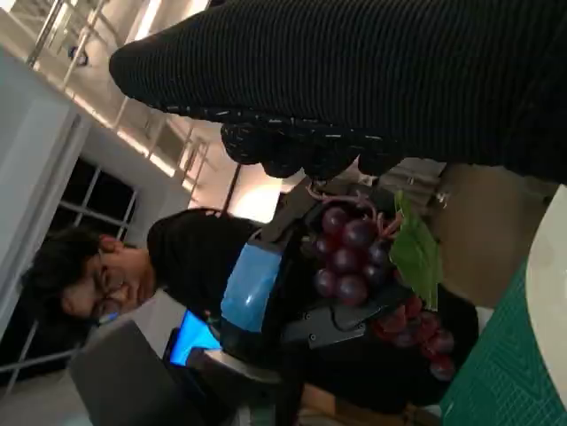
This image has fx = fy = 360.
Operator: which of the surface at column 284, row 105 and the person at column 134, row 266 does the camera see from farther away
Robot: the person at column 134, row 266
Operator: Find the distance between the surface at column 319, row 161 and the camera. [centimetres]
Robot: 14.0 cm
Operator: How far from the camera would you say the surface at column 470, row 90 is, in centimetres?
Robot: 6.4 cm
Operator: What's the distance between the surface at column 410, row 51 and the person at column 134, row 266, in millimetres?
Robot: 727 mm
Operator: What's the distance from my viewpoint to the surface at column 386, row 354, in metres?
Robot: 0.648 m
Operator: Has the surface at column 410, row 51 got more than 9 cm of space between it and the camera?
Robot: no
